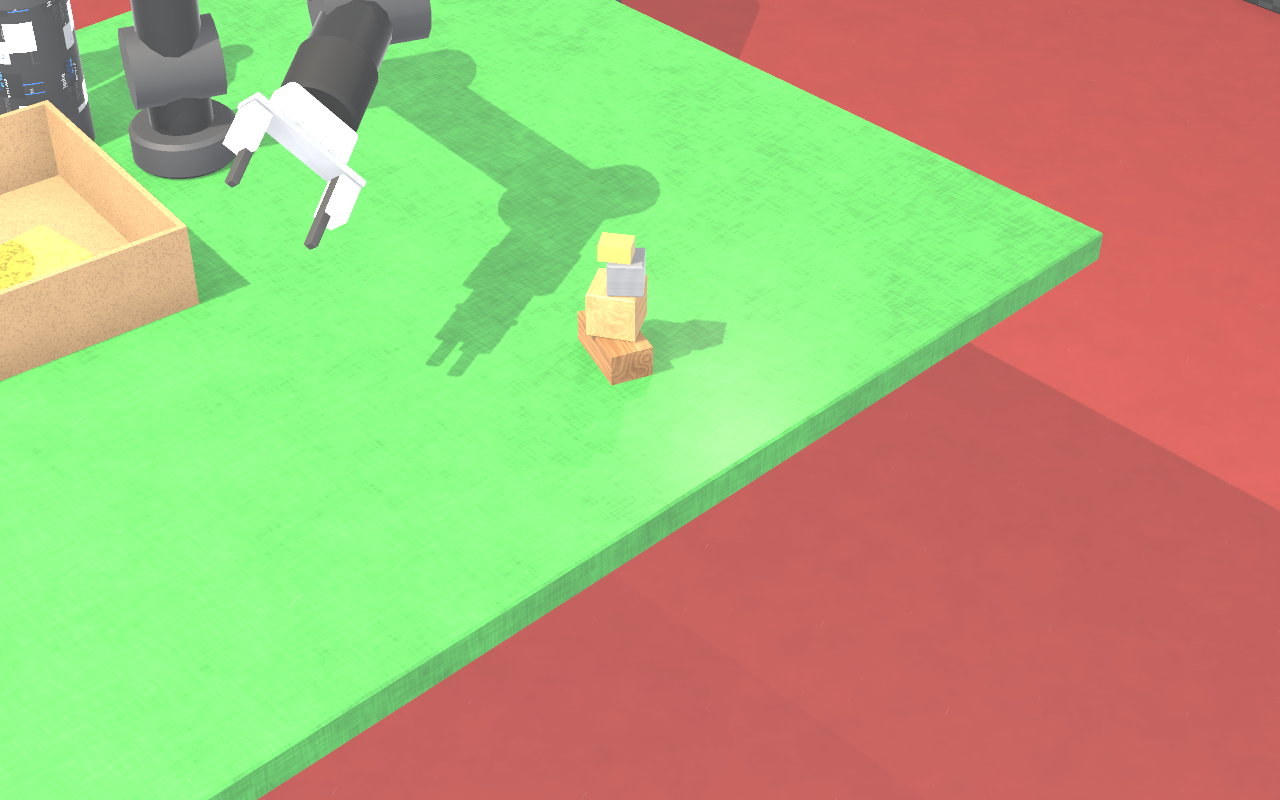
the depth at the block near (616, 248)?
1.48 metres

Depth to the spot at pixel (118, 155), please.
1.80 metres

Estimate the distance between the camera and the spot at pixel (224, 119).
1.78 metres

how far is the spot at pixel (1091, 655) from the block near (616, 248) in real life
1.17 metres

